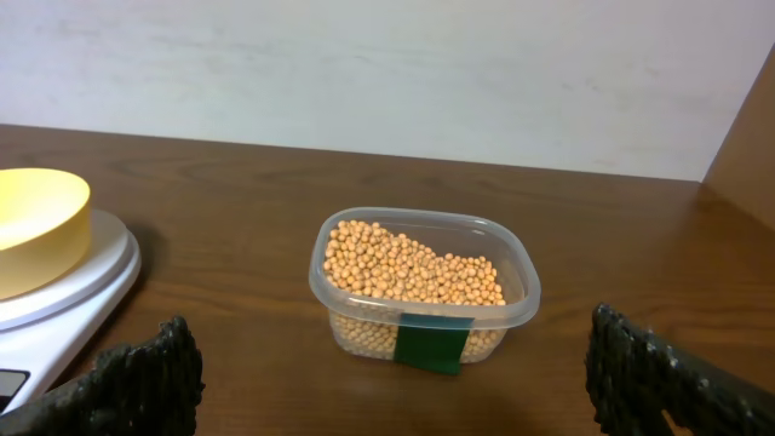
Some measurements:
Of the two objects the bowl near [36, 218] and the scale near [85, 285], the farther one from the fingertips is the bowl.
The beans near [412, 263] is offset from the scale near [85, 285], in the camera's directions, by 24 cm to the right, 1 cm up and 1 cm forward.
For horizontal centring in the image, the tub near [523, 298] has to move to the left.
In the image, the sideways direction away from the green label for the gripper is left.
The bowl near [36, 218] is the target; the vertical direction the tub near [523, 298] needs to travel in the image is up.
